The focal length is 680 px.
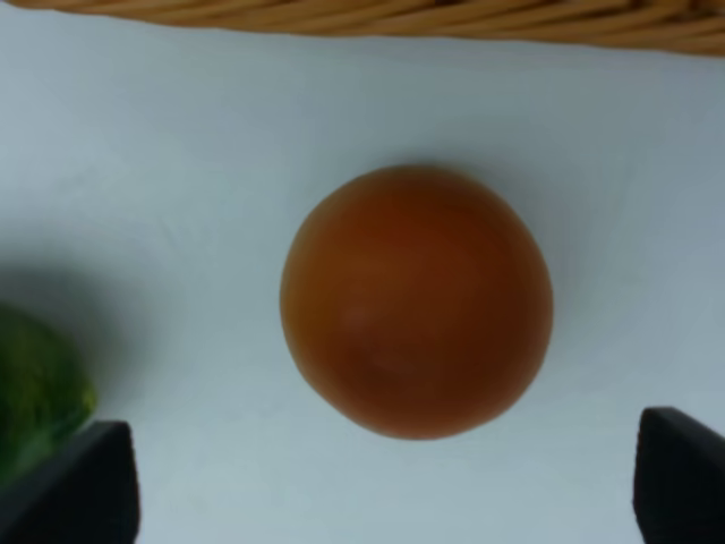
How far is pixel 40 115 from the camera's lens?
207 mm

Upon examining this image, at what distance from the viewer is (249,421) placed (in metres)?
0.212

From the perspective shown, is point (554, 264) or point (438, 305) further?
point (554, 264)

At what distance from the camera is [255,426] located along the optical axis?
0.696 ft

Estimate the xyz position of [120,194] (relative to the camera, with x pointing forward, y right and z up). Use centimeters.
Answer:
(20.9, -7.3, 2.5)

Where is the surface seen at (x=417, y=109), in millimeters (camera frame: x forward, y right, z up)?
(204, 17, 50)

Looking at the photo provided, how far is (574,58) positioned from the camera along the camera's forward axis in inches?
7.96

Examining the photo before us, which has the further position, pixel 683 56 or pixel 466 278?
pixel 683 56

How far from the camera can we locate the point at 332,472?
21.2 centimetres

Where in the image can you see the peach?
(417, 302)

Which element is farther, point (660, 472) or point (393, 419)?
point (393, 419)

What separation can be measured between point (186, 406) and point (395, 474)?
6.8cm

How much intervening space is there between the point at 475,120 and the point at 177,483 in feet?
0.472

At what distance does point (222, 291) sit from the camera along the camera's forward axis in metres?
0.210

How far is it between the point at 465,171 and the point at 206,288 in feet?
0.283

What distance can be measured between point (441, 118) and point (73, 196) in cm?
11.4

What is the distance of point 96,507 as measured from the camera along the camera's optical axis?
0.342 feet

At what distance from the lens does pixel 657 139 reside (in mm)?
203
